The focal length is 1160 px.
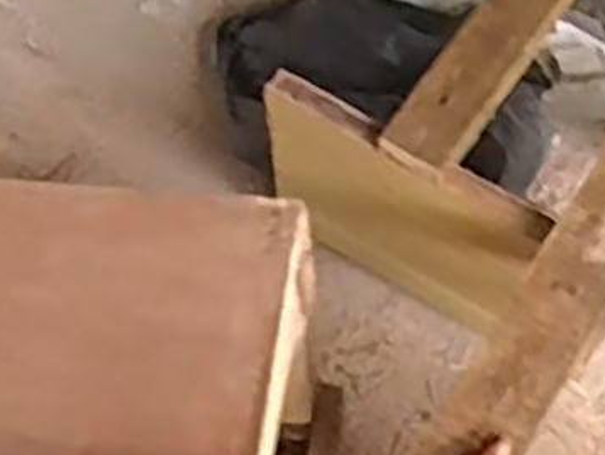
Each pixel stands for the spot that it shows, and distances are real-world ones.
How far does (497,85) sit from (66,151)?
419 millimetres

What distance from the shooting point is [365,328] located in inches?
33.53

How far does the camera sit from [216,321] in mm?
619

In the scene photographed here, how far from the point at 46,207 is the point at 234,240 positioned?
4.61 inches

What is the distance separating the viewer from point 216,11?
3.465 ft

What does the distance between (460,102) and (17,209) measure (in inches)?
10.66

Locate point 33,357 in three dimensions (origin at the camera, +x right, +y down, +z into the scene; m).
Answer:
(-0.140, 0.068, 0.625)

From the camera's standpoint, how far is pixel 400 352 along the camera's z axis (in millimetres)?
841

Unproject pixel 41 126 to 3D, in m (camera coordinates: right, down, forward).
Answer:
(-0.218, -0.085, 0.995)

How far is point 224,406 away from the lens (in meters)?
0.589

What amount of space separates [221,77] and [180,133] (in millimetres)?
58

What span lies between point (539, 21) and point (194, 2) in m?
0.413

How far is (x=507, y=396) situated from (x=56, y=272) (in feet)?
0.843

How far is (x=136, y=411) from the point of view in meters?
0.595

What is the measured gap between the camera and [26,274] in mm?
655

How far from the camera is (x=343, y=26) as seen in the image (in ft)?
3.187

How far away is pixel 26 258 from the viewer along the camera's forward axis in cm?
66.2

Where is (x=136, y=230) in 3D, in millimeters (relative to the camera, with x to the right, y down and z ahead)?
(-93, 1, 665)
